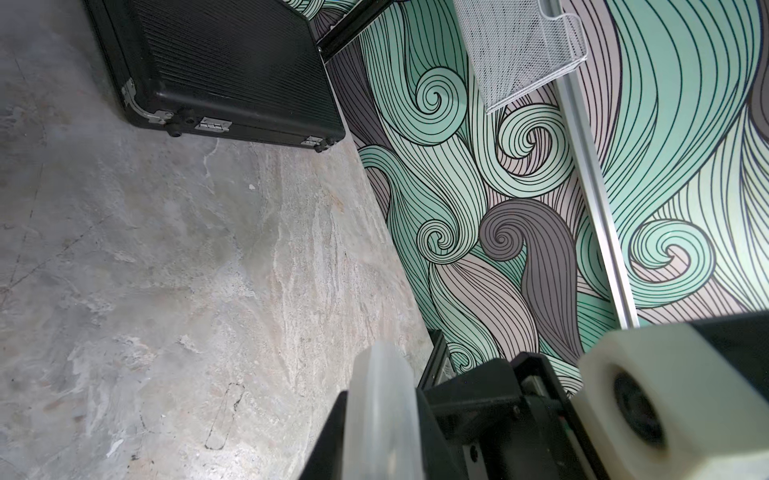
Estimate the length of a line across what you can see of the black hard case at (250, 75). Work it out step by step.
Actual size ≈ 29.6 cm
Endpoints: (111, 75), (327, 75)
Apparent size = 327 - 111 = 216 px
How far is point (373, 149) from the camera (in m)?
0.68
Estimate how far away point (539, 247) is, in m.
0.59
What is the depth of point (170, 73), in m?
0.25
